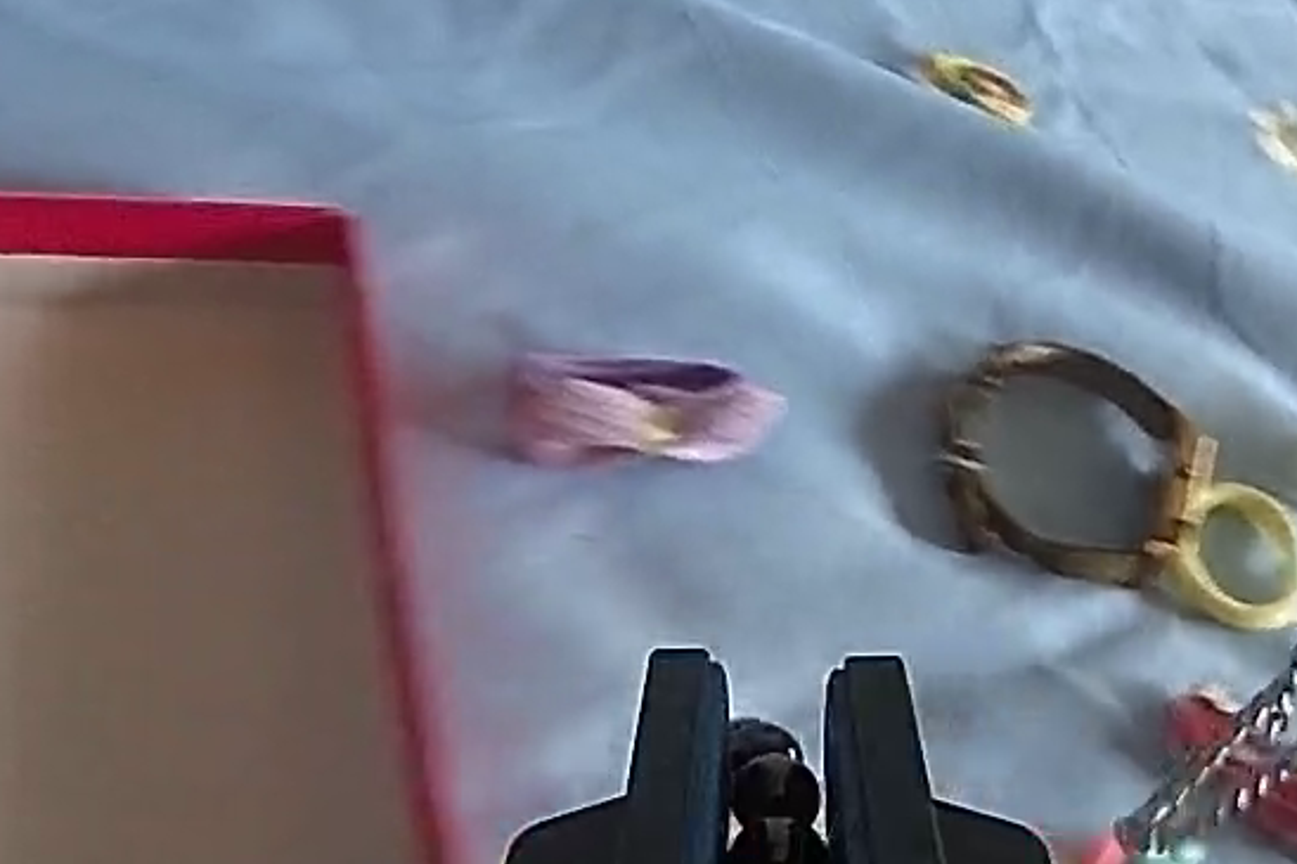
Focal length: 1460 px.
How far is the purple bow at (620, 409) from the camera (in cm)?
27.9
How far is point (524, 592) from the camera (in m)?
0.266
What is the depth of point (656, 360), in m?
0.303
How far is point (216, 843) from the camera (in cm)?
21.4
